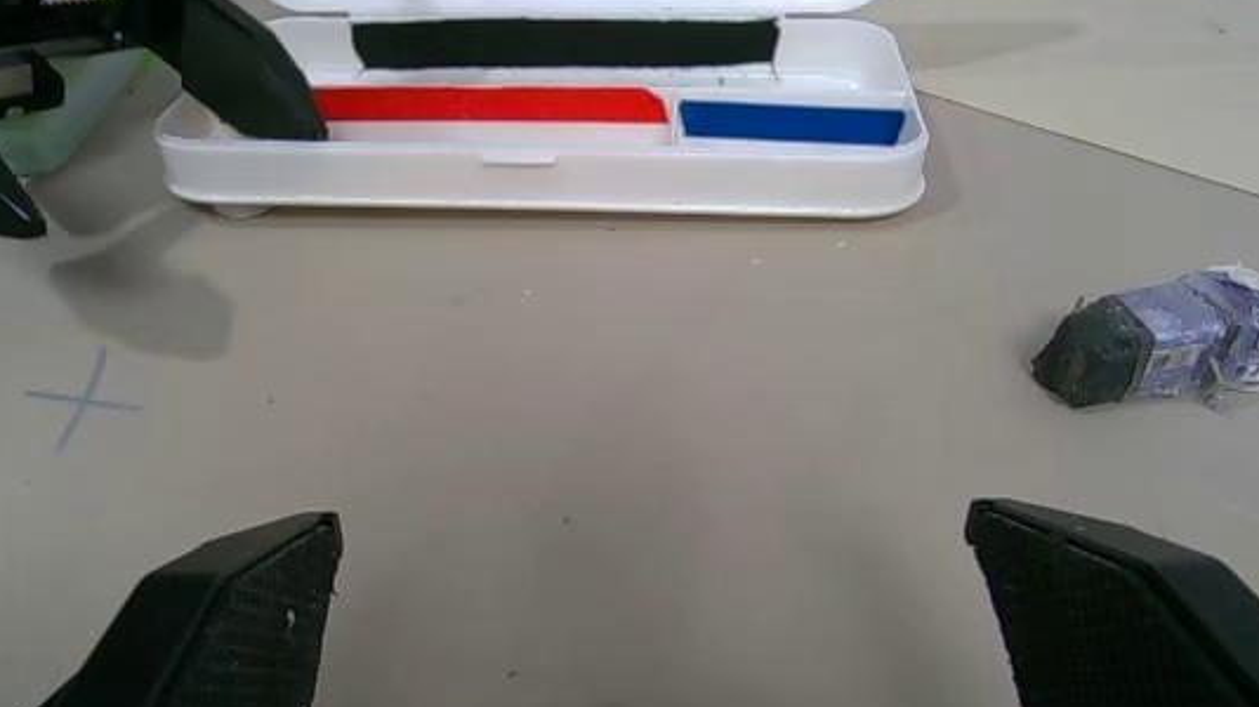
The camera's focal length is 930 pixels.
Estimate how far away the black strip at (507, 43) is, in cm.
27.5
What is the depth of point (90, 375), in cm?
19.9
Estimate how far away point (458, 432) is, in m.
0.182
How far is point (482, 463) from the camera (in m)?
0.175
